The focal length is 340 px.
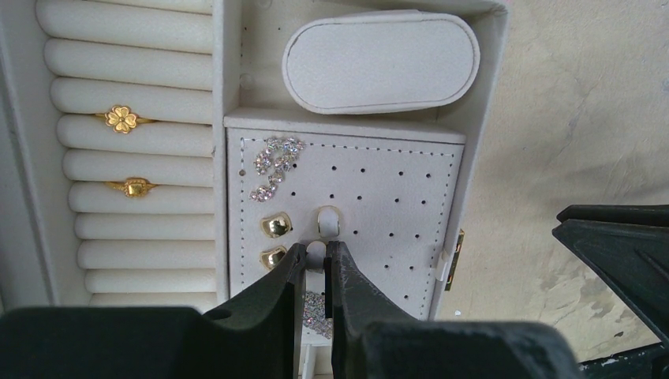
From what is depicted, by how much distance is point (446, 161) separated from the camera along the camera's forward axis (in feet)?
0.464

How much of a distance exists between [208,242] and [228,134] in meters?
0.053

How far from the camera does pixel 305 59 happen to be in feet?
0.378

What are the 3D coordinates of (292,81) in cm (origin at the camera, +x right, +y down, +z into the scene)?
(-1.6, -3.8, 11.7)

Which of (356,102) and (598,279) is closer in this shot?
(356,102)

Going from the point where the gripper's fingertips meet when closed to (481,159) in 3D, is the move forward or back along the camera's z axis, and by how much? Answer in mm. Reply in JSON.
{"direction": "forward", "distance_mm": 83}

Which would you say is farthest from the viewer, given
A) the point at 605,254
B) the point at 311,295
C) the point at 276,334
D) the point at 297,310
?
the point at 605,254

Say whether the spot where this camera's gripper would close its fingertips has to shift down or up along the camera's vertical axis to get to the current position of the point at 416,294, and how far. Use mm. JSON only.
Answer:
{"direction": "down", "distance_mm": 24}

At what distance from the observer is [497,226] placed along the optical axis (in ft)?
0.826

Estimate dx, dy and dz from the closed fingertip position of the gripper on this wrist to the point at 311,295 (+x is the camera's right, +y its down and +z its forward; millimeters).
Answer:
(-5, 23, 9)

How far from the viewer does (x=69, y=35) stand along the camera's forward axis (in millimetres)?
118

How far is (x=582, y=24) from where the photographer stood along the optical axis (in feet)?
0.681

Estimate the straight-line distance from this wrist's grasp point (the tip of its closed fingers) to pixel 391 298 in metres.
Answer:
0.044

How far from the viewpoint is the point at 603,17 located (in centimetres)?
20.8

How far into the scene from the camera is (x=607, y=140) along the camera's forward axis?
23.8 cm

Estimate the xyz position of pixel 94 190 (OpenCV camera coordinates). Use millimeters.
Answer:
(-100, -1, 138)

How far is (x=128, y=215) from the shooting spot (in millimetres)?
144

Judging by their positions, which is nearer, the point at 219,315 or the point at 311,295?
the point at 219,315

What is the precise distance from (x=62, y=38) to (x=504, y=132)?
0.772 ft

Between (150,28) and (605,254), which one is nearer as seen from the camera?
(150,28)

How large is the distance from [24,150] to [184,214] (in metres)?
0.058

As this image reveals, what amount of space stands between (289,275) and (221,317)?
35mm

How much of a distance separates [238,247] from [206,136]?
49 millimetres

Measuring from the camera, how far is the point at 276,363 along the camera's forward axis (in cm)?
6.8

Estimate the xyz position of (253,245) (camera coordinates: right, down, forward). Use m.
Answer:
(-0.037, 0.023, 0.148)

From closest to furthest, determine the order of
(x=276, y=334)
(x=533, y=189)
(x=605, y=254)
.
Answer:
(x=276, y=334) < (x=605, y=254) < (x=533, y=189)

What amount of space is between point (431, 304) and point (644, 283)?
0.380 feet
